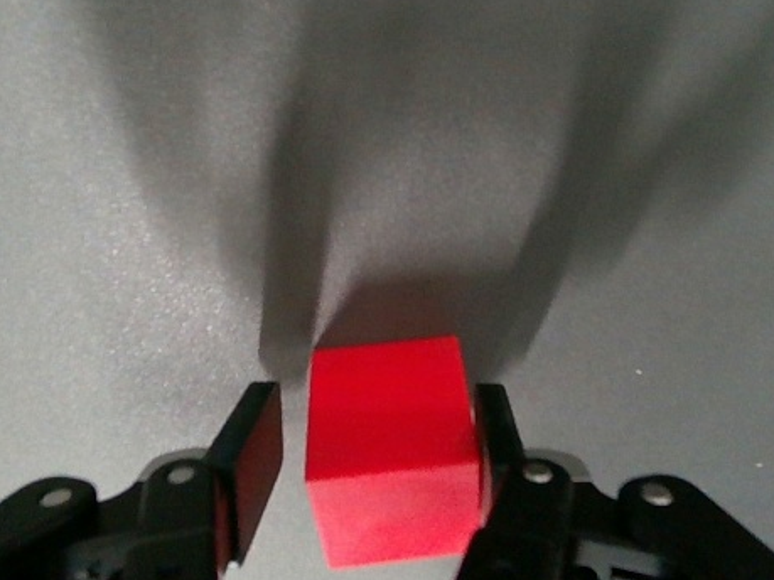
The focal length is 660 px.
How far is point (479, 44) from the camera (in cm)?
11.8
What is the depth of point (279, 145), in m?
0.127
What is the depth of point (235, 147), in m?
0.127
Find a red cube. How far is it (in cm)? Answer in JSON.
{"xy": [392, 472], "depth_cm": 12.5}
